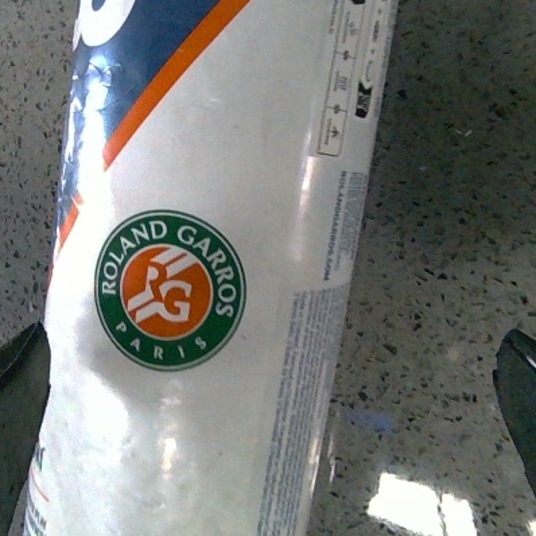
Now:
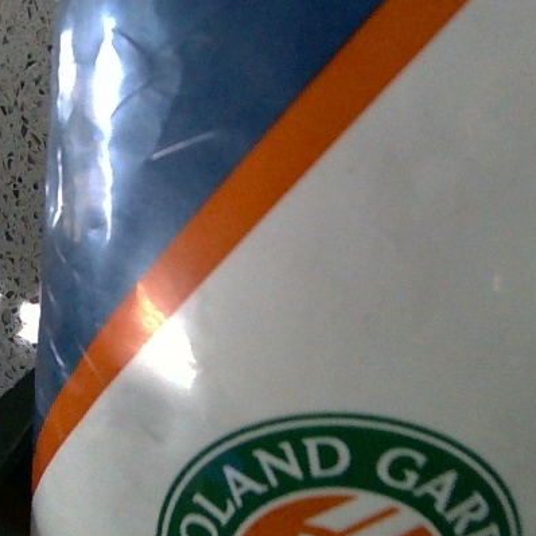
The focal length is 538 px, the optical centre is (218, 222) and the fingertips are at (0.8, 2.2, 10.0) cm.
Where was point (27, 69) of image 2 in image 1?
[63, 106]
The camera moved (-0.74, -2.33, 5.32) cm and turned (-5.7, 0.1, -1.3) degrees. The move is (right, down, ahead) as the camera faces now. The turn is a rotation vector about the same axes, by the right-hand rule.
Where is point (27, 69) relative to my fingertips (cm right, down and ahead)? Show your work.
Same point in image 1: (63, 106)
Lens distortion: small
With the camera's turn undone = (63, 106) rotated by (5.7, -0.1, 1.3) degrees = (61, 45)
Disparity in x = 61 - 27 = 34 px
Pixels from centre = 61 - 218 = -157 px
Depth = (focal length * move right - pixels from centre * move ahead) / disparity = (538 * (-0.74) - (-157) * 5.32) / 34 = (-398.12 - (-835.24)) / 34 = 437.12 / 34 = 12.9 cm
Right of the camera = (x - centre x) * depth / focal length = (27 - 218) * 12.9 / 538 = -4.6 cm
Down from the camera = (y - centre y) * depth / focal length = (69 - 222) * 12.9 / 538 = -3.7 cm
Offset = (right, down, depth) - fingertips = (-4.6, -3.7, 12.9) - (0.8, 2.2, 10.0) = (-5.4, -5.9, 2.9) cm
Between the fingers? no
